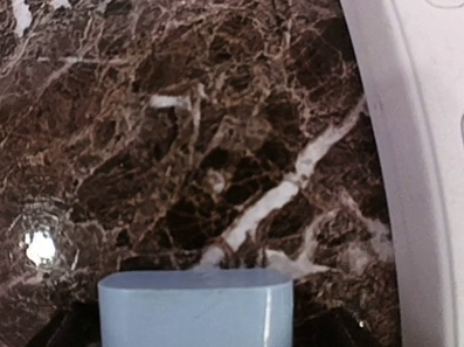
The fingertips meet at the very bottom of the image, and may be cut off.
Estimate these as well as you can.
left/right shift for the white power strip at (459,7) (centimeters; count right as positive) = 6.4
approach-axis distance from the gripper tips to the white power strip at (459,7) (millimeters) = 26
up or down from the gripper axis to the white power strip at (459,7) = up
